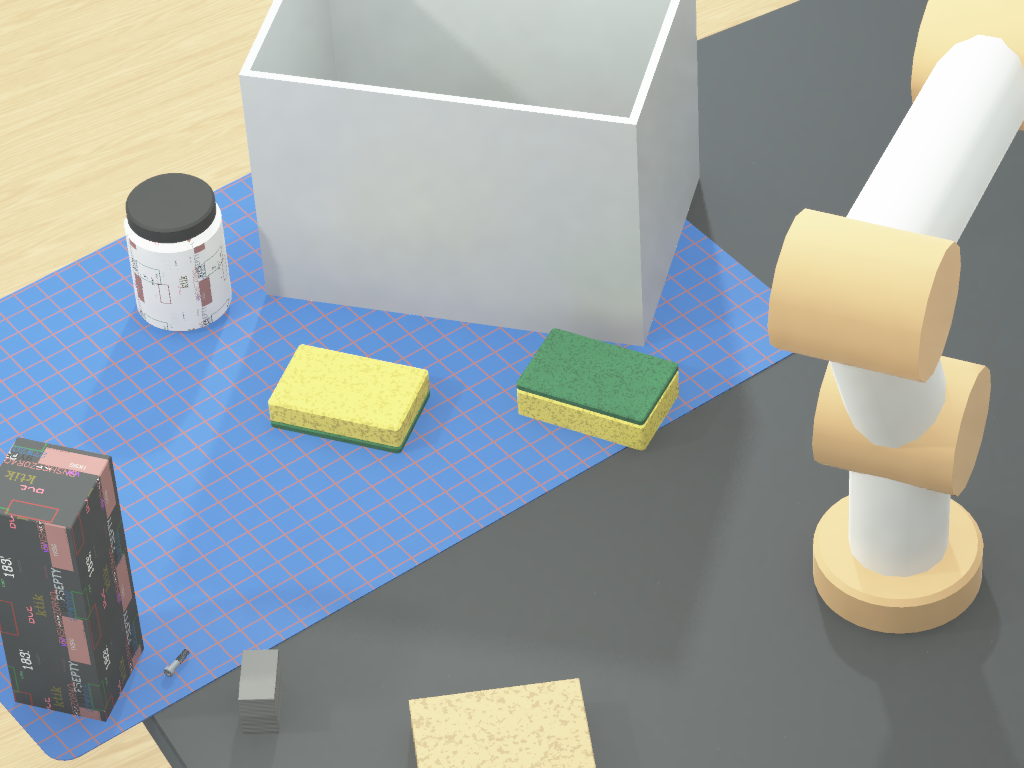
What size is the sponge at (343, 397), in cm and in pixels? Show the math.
Physical span ≈ 10.9 cm
Endpoints: (278, 384), (420, 413)
Apparent span = √((420 - 278)² + (413 - 384)²) = 145 px
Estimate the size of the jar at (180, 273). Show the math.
Physical span ≈ 12.2 cm
Endpoints: (166, 173), (188, 330)
Apparent span = √((188 - 166)² + (330 - 173)²) = 159 px
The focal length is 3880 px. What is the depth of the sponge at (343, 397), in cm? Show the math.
Distance = focal length × physical span / apparent span = 3880 × 10.9 / 145 = 291.7 cm
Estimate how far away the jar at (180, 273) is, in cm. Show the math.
Distance = focal length × physical span / apparent span = 3880 × 12.2 / 159 = 297.7 cm
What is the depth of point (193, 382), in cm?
293.9
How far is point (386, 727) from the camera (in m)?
2.682
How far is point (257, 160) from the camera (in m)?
2.910
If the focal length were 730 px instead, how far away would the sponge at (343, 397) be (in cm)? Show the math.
Distance = focal length × physical span / apparent span = 730 × 10.9 / 145 = 54.9 cm
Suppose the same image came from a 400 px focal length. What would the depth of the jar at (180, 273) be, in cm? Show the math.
Distance = focal length × physical span / apparent span = 400 × 12.2 / 159 = 30.7 cm
